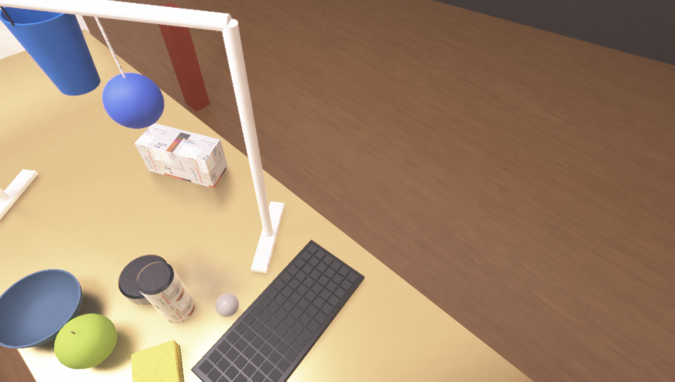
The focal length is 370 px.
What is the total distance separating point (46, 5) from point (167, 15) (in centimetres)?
13.4

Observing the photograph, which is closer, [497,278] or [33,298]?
[33,298]

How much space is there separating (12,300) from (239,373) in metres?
0.41

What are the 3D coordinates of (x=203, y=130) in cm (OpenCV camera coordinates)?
(-33.8, -15.3, 92.5)

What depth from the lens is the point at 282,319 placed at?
0.63 meters

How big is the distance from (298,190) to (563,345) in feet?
4.15

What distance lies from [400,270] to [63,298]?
1181 mm

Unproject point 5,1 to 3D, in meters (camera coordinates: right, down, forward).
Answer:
(-0.360, -0.205, 0.397)

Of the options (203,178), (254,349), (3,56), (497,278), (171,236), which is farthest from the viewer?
(497,278)

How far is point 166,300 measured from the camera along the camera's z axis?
0.56m

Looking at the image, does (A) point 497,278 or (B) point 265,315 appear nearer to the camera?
(B) point 265,315

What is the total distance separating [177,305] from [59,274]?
238 mm

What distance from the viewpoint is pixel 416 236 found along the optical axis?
1654mm

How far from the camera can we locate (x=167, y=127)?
79.8 centimetres

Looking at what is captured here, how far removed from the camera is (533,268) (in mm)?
1585

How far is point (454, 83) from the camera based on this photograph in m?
2.38

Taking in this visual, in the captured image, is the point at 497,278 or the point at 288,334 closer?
the point at 288,334

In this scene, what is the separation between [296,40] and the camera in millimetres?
2604

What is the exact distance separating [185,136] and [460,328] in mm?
666

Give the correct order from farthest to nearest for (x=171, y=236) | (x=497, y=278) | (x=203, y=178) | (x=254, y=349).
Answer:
1. (x=497, y=278)
2. (x=203, y=178)
3. (x=171, y=236)
4. (x=254, y=349)

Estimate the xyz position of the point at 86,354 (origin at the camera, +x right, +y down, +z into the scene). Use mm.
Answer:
(-369, 241, 540)

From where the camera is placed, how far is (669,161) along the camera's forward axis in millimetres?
2037

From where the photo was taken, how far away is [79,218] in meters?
0.75
